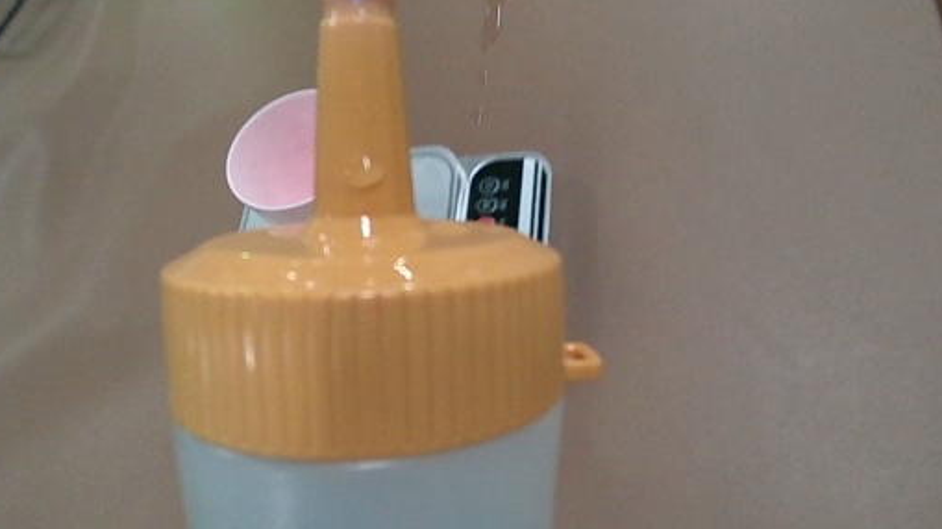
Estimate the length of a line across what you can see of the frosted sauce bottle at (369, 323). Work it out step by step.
Real size ≈ 5.1 cm
Edge pixels: (165, 323), (563, 323)
Size in the image = 563 - 165 = 398 px
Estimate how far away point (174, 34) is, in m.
0.655
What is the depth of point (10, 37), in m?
0.736
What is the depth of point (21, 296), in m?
0.546
